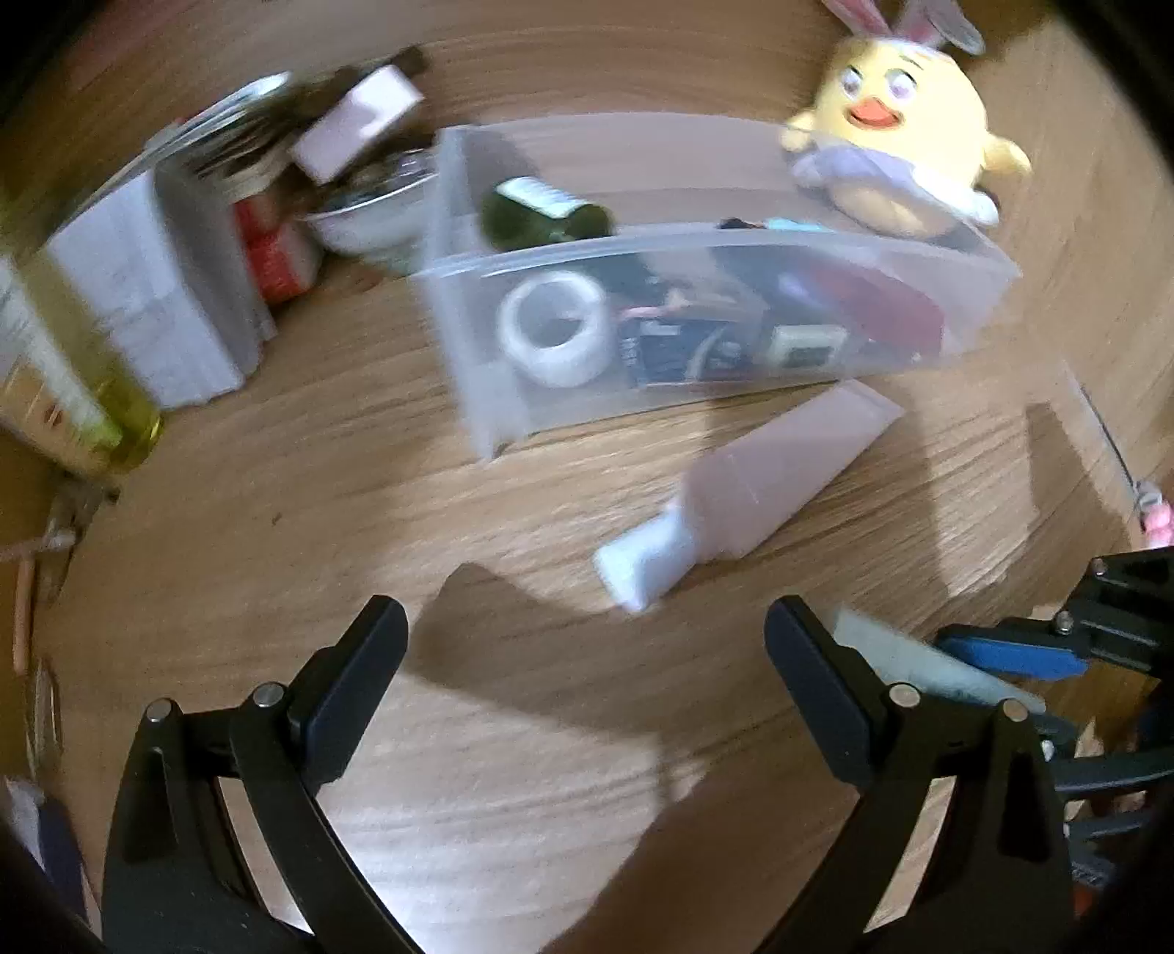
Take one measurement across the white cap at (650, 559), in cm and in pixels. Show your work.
True span ≈ 1.9 cm
Edges: (632, 530), (669, 589)
Span in the image = √((669 − 632)² + (589 − 530)²) = 70 px
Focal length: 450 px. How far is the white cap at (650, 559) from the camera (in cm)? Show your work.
Depth = focal length × true span ÷ span in the image = 450 × 1.9 ÷ 70 = 12.2 cm
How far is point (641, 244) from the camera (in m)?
0.100
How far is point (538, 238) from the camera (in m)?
0.165
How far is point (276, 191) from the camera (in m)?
0.167
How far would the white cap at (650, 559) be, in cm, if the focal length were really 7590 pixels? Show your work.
Depth = focal length × true span ÷ span in the image = 7590 × 1.9 ÷ 70 = 206.0 cm
